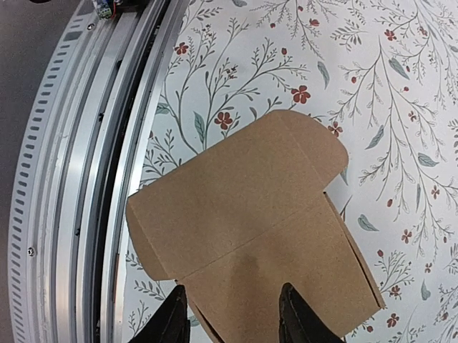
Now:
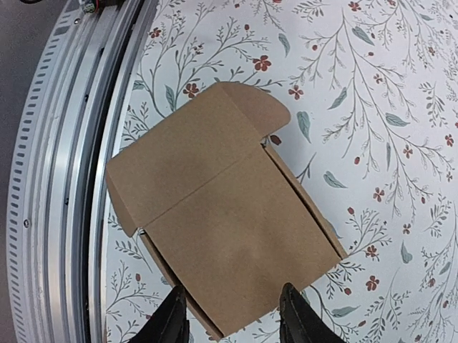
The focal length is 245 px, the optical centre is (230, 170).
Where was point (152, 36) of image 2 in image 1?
[178, 52]
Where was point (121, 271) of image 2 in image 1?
[140, 311]
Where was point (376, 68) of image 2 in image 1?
[410, 104]
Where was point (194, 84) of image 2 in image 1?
[227, 113]
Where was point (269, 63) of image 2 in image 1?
[308, 95]
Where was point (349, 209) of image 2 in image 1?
[379, 251]
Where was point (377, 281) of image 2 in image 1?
[397, 318]
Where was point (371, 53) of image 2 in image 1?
[406, 88]
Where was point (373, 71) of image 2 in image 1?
[408, 107]
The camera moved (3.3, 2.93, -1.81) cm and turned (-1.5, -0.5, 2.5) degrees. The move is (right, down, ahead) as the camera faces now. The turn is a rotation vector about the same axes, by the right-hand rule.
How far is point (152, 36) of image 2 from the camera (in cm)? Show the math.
Match in image 1: (178, 52)
Lens distortion: too large to triangulate
Depth: about 24.3 cm
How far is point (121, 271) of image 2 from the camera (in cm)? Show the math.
Match in image 1: (140, 311)
Lens distortion: too large to triangulate
Depth: about 21.7 cm
